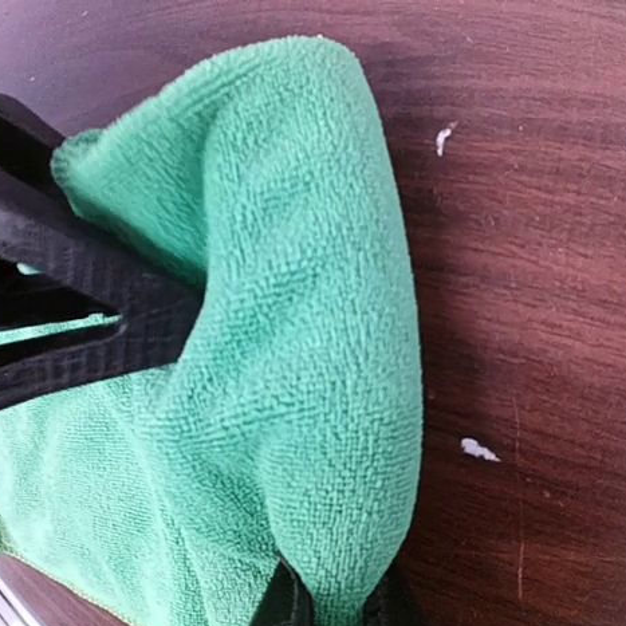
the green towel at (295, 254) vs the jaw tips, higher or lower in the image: higher
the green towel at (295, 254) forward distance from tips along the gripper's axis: 0.016 m
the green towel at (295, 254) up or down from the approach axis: up
